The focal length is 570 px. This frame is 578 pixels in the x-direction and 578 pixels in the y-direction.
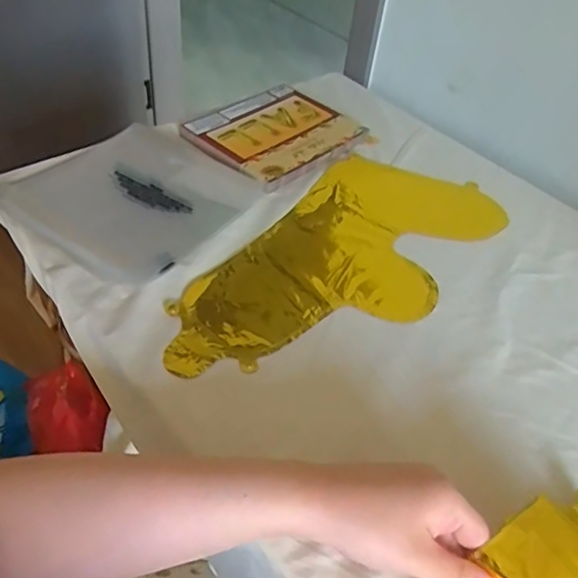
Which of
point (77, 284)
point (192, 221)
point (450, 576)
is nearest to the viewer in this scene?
point (450, 576)

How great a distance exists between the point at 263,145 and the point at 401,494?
1.657 feet

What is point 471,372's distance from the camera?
0.52m

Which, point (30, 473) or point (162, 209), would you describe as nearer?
point (30, 473)

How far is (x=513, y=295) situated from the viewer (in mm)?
596

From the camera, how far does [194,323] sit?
533 mm

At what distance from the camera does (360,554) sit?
0.35 metres

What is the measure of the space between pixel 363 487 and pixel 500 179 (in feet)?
1.73

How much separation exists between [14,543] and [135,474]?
0.266 feet

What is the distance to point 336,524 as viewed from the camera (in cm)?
35.0

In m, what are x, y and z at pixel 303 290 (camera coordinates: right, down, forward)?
(0.015, 0.002, 0.579)

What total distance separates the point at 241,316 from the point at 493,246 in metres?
0.31

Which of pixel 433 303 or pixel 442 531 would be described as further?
pixel 433 303

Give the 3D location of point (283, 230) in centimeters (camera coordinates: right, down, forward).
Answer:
(-0.6, -6.6, 63.9)

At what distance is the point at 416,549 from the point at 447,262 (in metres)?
0.35

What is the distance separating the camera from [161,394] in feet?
1.54

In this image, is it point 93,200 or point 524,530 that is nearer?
point 524,530

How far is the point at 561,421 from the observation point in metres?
0.49

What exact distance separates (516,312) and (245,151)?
376 mm

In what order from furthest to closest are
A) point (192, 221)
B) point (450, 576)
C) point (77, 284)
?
point (192, 221), point (77, 284), point (450, 576)

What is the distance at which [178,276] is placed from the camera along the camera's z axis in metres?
0.56

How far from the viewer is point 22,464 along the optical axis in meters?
0.38

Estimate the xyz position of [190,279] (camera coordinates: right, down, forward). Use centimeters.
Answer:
(-9.8, -0.9, 57.0)
